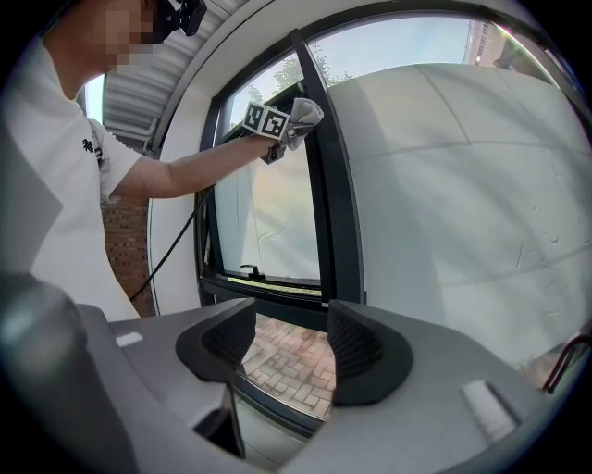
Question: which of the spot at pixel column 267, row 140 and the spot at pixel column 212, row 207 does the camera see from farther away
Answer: the spot at pixel column 212, row 207

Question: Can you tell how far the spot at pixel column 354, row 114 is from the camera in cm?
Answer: 34.2cm

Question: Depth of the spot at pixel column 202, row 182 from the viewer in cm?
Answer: 30.7cm

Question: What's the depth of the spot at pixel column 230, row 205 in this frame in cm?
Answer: 76.3cm

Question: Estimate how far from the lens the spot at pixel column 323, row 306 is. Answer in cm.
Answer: 33.8cm

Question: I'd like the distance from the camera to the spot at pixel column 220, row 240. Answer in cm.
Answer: 85.1cm

